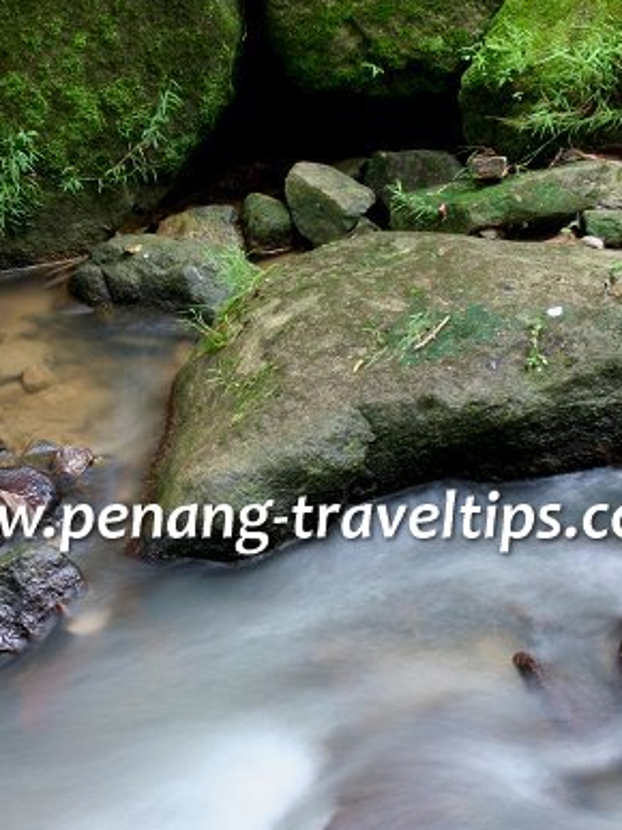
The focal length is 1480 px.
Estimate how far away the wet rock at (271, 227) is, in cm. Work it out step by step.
Edges: (266, 193), (266, 255)
Physical size ~ 28.6 cm
Apparent size = 255 - 193 = 62 px
Depth = focal length * physical size / apparent size = 1480 * 28.6 / 62 = 682.7 cm
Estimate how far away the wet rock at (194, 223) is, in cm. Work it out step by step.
Edges: (158, 224), (243, 238)
Physical size ~ 40.2 cm
Apparent size = sqrt((243 - 158)**2 + (238 - 224)**2) = 86 px
Depth = focal length * physical size / apparent size = 1480 * 40.2 / 86 = 691.8 cm
